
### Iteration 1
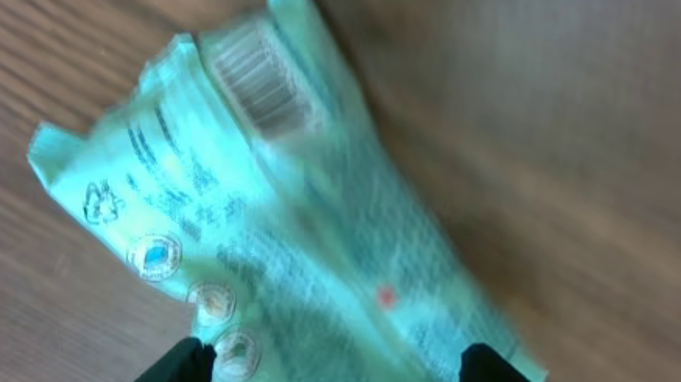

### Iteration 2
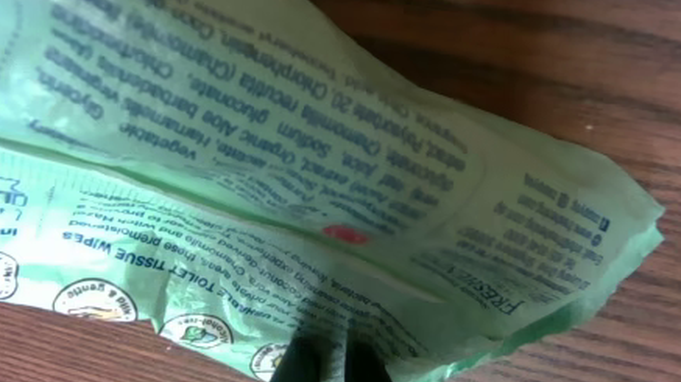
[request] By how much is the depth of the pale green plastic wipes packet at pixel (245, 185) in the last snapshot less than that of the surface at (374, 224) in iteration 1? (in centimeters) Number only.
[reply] 5.8

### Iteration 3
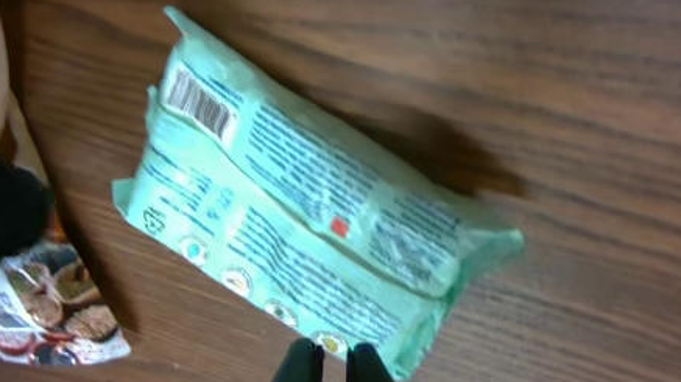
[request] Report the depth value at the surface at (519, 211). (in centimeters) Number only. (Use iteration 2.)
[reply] 6.7
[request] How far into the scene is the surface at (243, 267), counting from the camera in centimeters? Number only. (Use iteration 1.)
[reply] 12.7
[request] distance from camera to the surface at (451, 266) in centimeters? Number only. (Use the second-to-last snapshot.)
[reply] 7.2
